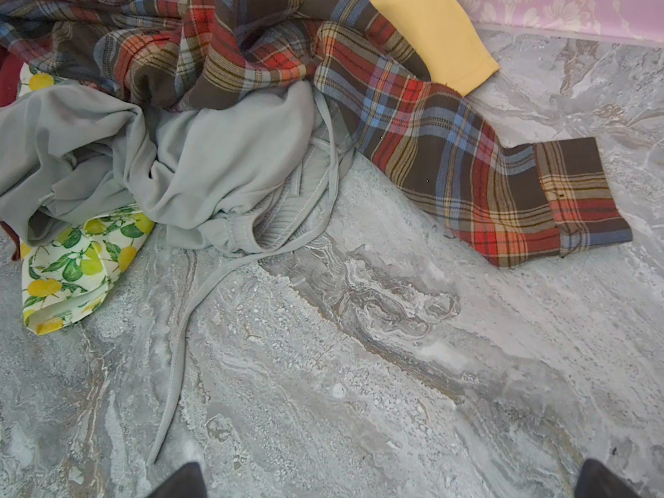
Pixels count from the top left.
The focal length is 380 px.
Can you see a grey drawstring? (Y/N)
Y

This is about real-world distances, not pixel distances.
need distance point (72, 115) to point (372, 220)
25.8cm

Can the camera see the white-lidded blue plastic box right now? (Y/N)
N

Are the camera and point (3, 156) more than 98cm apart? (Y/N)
N

